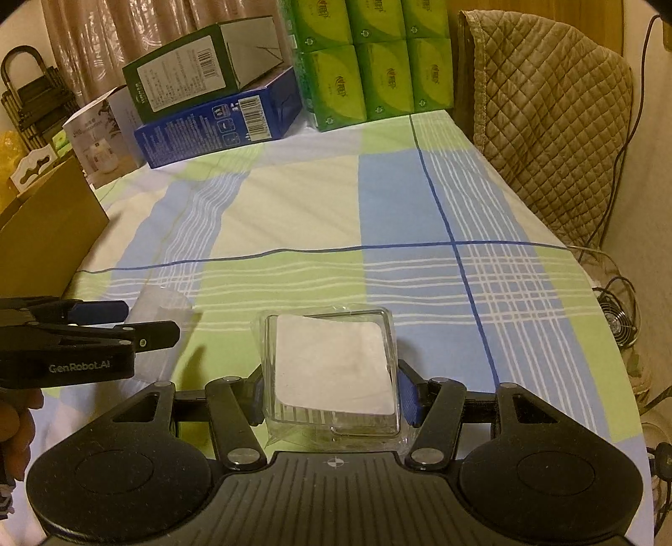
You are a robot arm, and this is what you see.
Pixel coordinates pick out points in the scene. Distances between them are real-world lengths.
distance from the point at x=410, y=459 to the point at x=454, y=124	471 mm
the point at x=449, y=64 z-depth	388 mm
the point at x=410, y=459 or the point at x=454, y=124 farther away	the point at x=454, y=124
